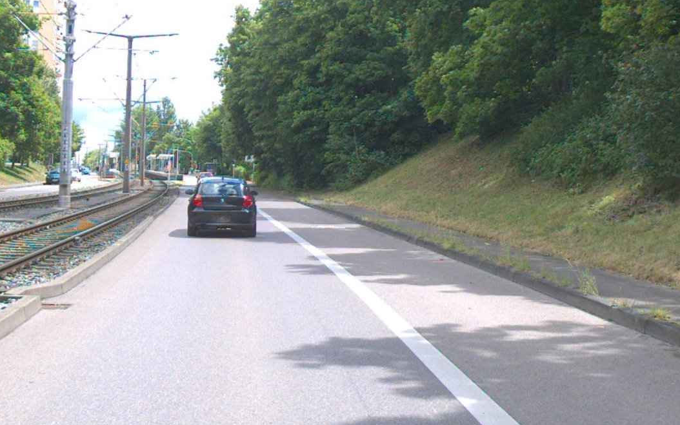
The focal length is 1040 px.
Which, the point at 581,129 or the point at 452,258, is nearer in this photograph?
the point at 452,258

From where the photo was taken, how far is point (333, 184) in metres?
61.3

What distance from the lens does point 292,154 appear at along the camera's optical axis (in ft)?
250

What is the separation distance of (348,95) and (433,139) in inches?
232

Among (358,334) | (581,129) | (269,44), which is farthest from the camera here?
(269,44)

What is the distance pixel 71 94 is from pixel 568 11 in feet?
62.7

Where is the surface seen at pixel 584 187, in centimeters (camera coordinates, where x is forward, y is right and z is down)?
(2462, 565, -55)

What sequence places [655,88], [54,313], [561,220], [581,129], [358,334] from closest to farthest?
[358,334], [54,313], [655,88], [561,220], [581,129]

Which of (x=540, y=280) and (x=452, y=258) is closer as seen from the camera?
(x=540, y=280)

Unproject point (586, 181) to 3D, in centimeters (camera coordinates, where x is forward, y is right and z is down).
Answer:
(2551, 592, -73)

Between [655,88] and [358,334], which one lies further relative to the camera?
[655,88]

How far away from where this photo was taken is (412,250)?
2157cm

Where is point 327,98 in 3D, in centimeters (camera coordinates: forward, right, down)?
(6402, -77, -669)

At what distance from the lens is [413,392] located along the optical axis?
25.0 ft

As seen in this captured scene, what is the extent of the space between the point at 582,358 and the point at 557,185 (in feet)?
60.1

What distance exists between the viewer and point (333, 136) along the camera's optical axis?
60290 millimetres

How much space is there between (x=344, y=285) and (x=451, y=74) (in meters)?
17.4

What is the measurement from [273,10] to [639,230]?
53.1m

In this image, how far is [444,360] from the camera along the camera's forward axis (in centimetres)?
892

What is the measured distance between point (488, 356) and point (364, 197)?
39.5 m

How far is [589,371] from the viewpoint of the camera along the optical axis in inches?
342

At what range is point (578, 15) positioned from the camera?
30148 mm

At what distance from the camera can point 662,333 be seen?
10488 millimetres
